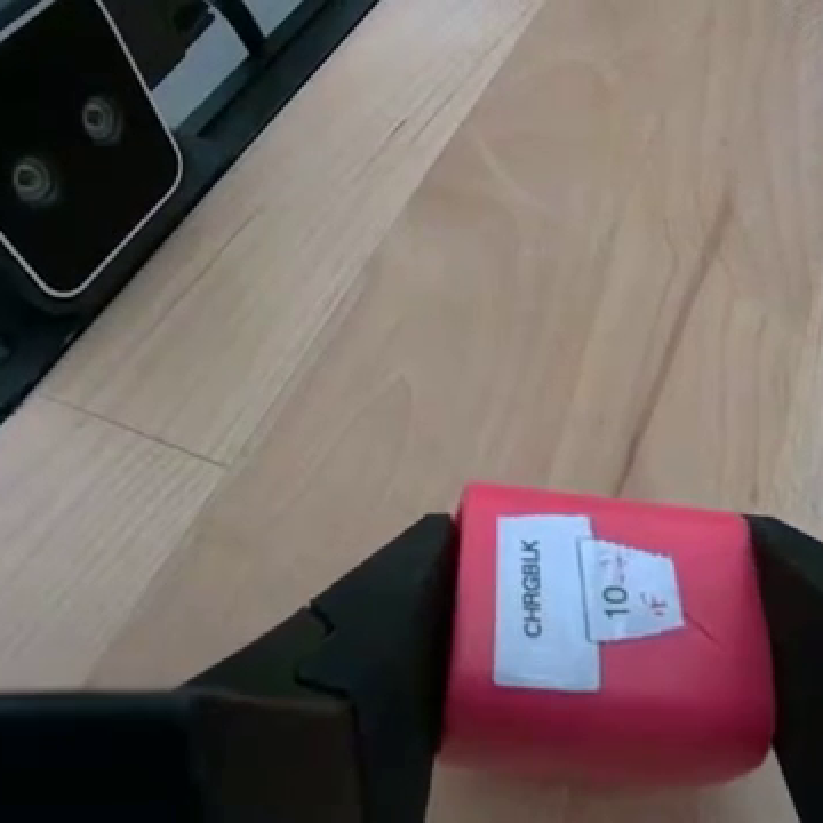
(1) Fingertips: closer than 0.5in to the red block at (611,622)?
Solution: No
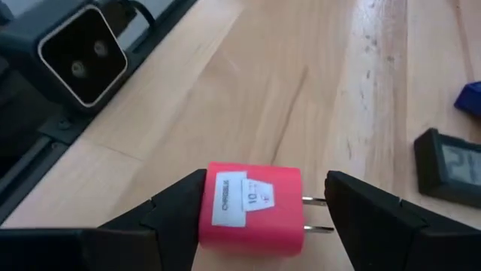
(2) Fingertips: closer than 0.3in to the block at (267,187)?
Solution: No
